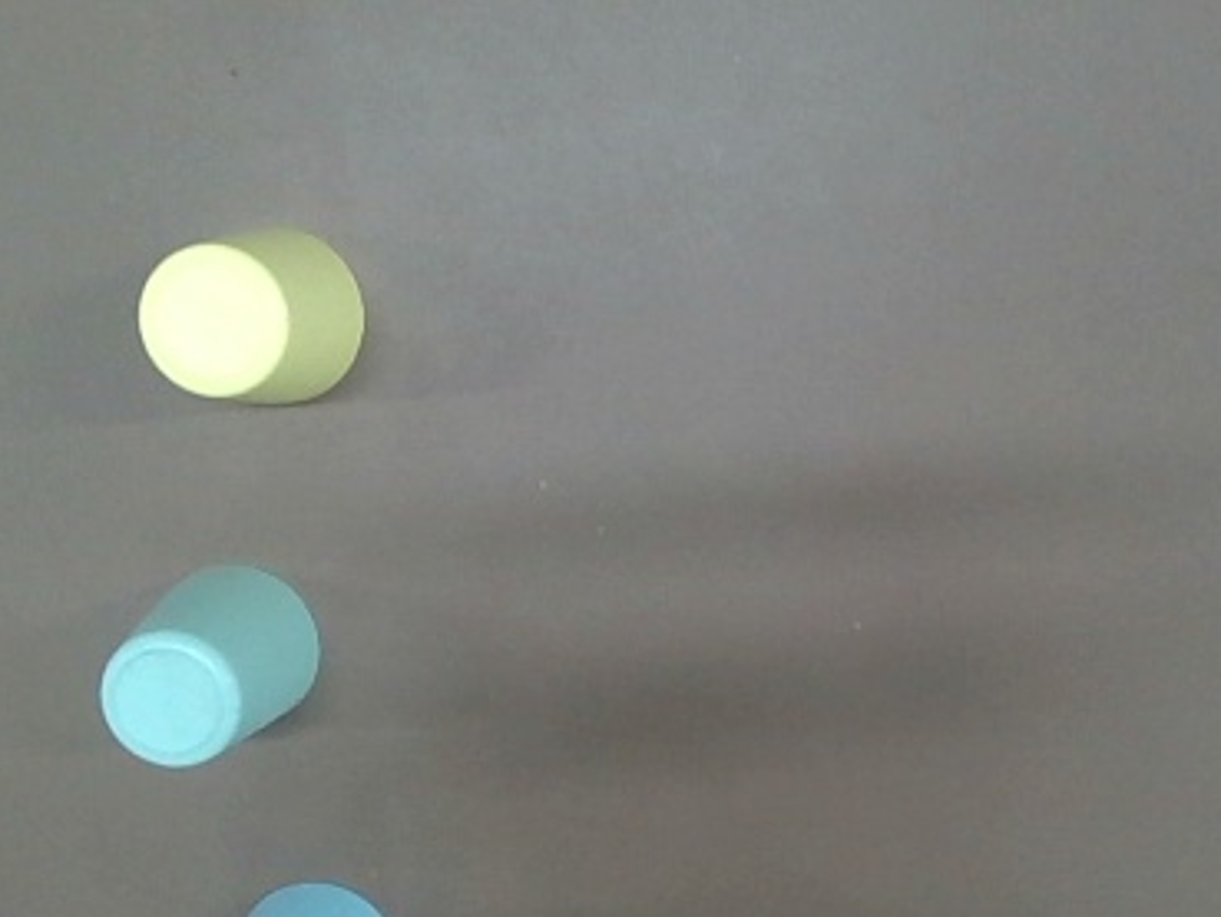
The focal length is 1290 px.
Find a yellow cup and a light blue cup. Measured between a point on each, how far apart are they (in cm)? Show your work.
Yellow cup: pixel (256, 312), depth ≈ 47.4 cm
Light blue cup: pixel (220, 660), depth ≈ 50.0 cm
Gap across the image ≈ 13.3 cm
Depth gap = 50.0 - 47.4 = 2.6 cm
Straight-line distance = sqrt(gap across the image^2 + depth gap^2) = sqrt(13.3^2 + 2.6^2) = 13.6 cm
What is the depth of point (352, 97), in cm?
53.7
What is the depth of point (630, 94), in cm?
53.6
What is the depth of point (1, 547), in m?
0.575
